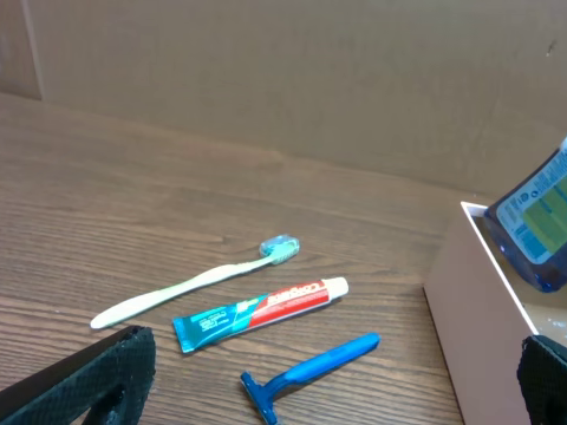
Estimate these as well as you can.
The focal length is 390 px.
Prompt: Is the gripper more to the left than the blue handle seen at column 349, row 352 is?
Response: Yep

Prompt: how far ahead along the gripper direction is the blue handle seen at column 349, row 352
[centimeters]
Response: 14.4 centimeters

